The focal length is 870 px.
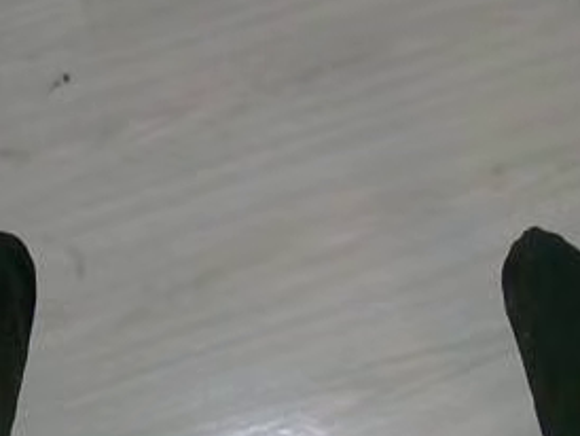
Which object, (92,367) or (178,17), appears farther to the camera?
(178,17)

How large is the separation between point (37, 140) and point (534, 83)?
1.770ft

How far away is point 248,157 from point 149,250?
0.143 meters

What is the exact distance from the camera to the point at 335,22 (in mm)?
969

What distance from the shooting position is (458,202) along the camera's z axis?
34.40 inches

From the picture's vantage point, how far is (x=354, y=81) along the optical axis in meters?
0.933

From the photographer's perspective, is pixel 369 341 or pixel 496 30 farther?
pixel 496 30

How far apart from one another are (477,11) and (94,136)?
0.452 metres

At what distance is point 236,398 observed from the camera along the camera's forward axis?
2.605 ft

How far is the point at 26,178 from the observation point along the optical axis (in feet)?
2.926

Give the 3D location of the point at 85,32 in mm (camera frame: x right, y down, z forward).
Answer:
(-240, -217, 971)

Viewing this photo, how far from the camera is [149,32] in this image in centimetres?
96.9

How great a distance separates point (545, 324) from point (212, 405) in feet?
2.362

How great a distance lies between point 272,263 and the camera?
2.786 feet

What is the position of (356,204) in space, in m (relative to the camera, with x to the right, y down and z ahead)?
(0.065, -0.015, 0.875)

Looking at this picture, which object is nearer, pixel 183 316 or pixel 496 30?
pixel 183 316

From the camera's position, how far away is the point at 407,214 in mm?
868

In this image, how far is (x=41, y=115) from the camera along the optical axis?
924 millimetres

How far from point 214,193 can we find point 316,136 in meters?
0.124

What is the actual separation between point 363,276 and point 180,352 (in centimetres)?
18.8

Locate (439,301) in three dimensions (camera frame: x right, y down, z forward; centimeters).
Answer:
(13.8, 7.6, 83.1)
